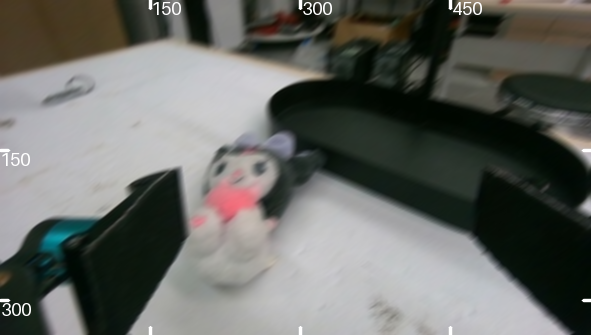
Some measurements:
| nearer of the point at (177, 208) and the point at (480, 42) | point at (177, 208) |
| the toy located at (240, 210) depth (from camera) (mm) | 169 |
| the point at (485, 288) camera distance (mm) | 188 |
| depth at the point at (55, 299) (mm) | 182 |
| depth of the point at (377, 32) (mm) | 2357 |
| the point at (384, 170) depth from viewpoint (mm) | 239 |
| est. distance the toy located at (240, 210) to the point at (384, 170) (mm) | 124 |
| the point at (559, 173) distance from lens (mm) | 259 |
